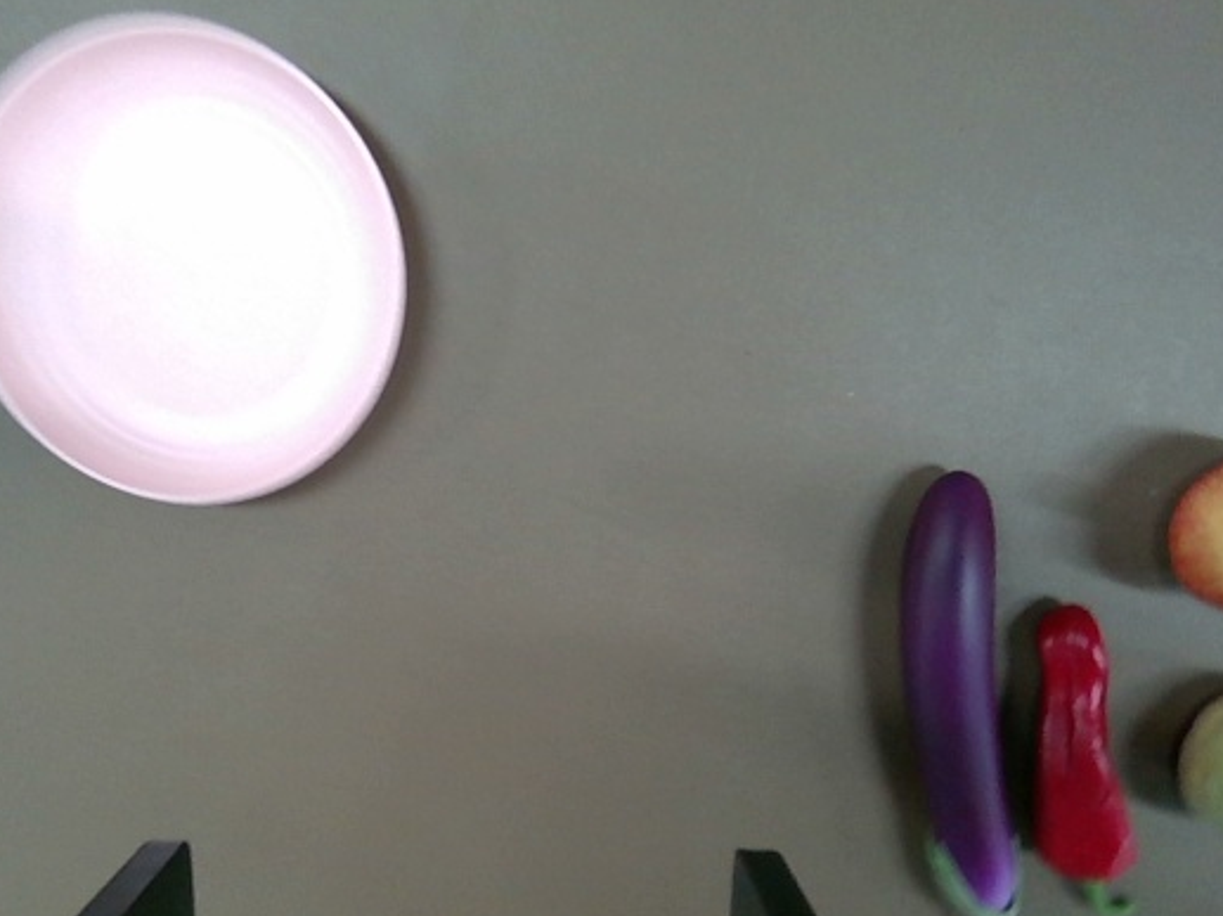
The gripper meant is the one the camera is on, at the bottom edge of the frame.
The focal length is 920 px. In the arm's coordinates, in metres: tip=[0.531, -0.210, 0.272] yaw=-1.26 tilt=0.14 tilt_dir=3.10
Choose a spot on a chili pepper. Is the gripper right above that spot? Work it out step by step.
Chili pepper: pixel (1084, 829)
Spot straight below the gripper: (527, 556)
Gap right in the picture ≈ 0.265 m
Gap up in the picture ≈ -0.131 m
Picture right, in the arm's axes = (cos(yaw), sin(yaw)) = (cos(-1.26), sin(-1.26)) = (0.306, -0.952)
Picture up, in the arm's axes = (-sin(yaw), cos(yaw)) = (0.952, 0.306)
Move = gap right · picture right + gap up · picture up = 0.265 · (0.306, -0.952) + (-0.131) · (0.952, 0.306) = (-0.044, -0.292) m
Goal = tip + move = (0.531, -0.210) + (-0.044, -0.292) = (0.487, -0.502) m
Distance to move = √((-0.044)² + (-0.292)²) = 0.295 m
Lined up (within 0.02 m)? 0.295 ≥ 0.02, so no
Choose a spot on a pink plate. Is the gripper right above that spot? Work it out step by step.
Pink plate: pixel (173, 242)
Spot straight below the gripper: (527, 556)
Gap right in the picture ≈ -0.154 m
Gap up in the picture ≈ 0.146 m
Picture right, in the arm's axes = (cos(yaw), sin(yaw)) = (cos(-1.26), sin(-1.26)) = (0.306, -0.952)
Picture up, in the arm's axes = (-sin(yaw), cos(yaw)) = (0.952, 0.306)
Move = gap right · picture right + gap up · picture up = -0.154 · (0.306, -0.952) + 0.146 · (0.952, 0.306) = (0.092, 0.191) m
Goal = tip + move = (0.531, -0.210) + (0.092, 0.191) = (0.623, -0.019) m
Distance to move = √(0.092² + 0.191²) = 0.212 m
Lined up (within 0.02 m)? 0.212 ≥ 0.02, so no
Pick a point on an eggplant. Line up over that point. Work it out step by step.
Eggplant: pixel (952, 538)
Spot straight below the gripper: (527, 556)
Gap right in the picture ≈ 0.185 m
Gap up in the picture ≈ 0.014 m
Picture right, in the arm's axes = (cos(yaw), sin(yaw)) = (cos(-1.26), sin(-1.26)) = (0.306, -0.952)
Picture up, in the arm's axes = (-sin(yaw), cos(yaw)) = (0.952, 0.306)
Move = gap right · picture right + gap up · picture up = 0.185 · (0.306, -0.952) + 0.014 · (0.952, 0.306) = (0.070, -0.172) m
Goal = tip + move = (0.531, -0.210) + (0.070, -0.172) = (0.601, -0.382) m
Distance to move = √(0.070² + (-0.172)²) = 0.186 m
Lined up before moving (within 0.02 m)? 0.186 ≥ 0.02, so no
